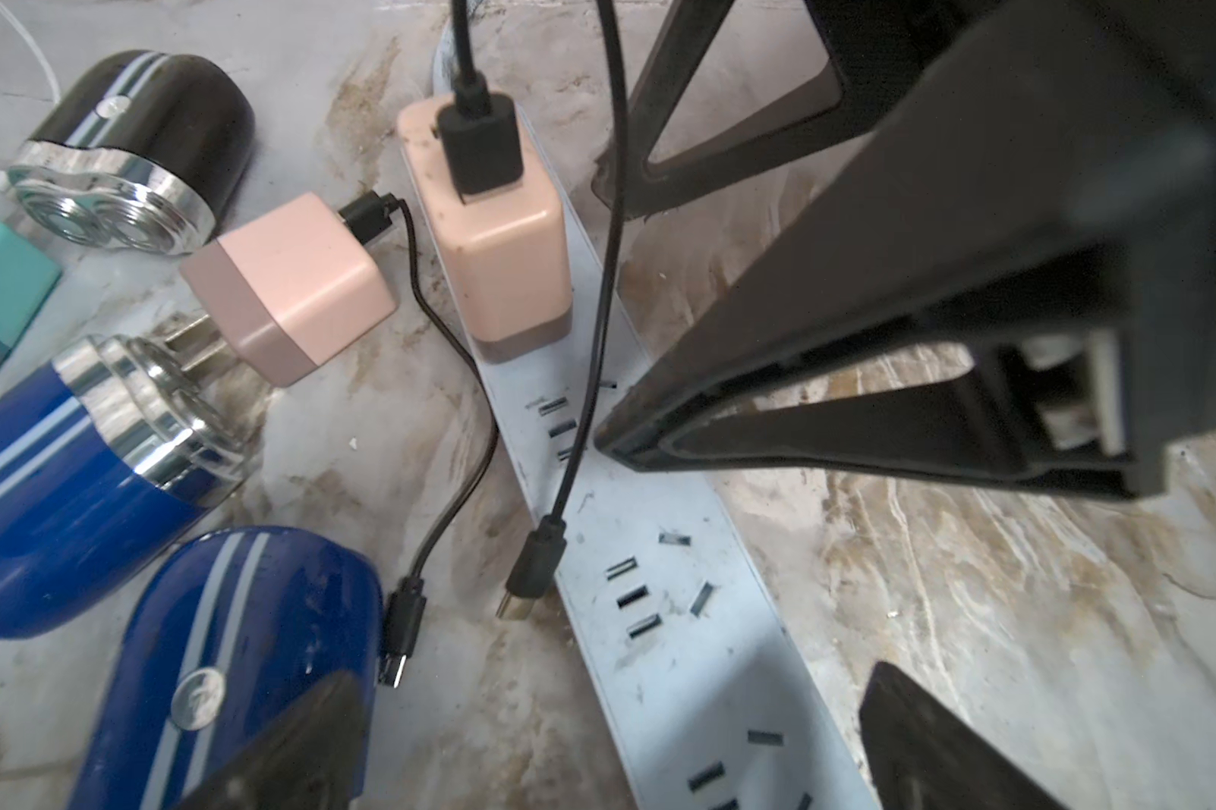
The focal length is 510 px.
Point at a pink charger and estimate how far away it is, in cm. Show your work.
Location: (289, 287)
Edge pixels: (221, 332), (388, 224)
Apparent size = √((388 − 221)² + (332 − 224)²) = 199 px
Real size ≈ 6.2 cm
Distance from the camera = focal length × real size / apparent size = 510 × 6.2 / 199 = 15.9 cm
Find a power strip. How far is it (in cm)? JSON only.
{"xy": [729, 742], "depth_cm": 10.3}
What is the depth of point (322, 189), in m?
0.20
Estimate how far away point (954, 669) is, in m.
0.14
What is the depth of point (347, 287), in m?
0.15
